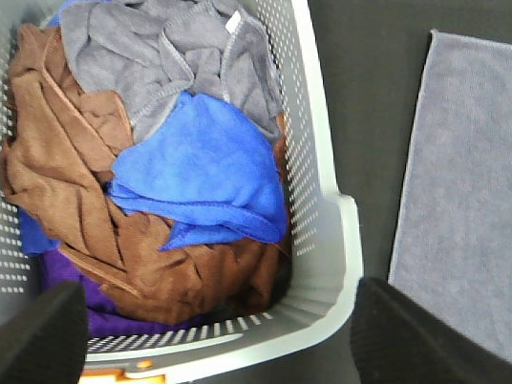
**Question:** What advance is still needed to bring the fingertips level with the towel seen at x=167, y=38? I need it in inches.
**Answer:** 14.4 in

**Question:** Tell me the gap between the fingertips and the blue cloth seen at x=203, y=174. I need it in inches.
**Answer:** 11.5 in

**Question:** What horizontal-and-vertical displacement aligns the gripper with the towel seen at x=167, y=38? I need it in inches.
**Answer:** 1.7 in to the left; 1.8 in up

